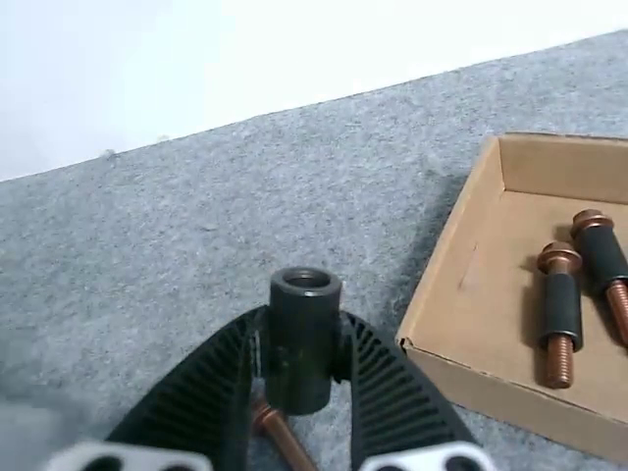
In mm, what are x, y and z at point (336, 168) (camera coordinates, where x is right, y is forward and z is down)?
(8, 350, -54)

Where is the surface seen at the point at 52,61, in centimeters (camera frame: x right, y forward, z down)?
(-25.5, 41.3, -16.3)

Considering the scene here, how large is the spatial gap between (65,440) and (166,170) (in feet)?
0.830

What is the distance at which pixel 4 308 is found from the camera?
1.072ft

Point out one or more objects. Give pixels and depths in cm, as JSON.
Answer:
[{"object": "cardboard box", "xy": [461, 295], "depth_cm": 22.9}, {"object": "sleeve", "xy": [305, 295], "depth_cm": 11.2}, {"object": "bolt", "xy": [282, 436], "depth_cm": 19.5}]

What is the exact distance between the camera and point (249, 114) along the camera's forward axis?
45.0 cm

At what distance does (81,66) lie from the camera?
1.368 feet

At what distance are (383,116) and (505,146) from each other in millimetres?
154

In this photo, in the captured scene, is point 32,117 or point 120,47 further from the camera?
point 32,117

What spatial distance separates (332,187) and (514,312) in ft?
0.538

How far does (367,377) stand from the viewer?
9.9 centimetres

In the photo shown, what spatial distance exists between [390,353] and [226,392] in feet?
0.128

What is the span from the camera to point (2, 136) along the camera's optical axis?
1.511 ft

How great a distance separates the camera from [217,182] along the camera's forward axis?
38.1cm

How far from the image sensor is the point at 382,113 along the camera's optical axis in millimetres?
394

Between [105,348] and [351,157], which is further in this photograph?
[351,157]

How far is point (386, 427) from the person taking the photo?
0.085 metres

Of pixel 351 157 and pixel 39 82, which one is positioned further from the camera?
pixel 39 82
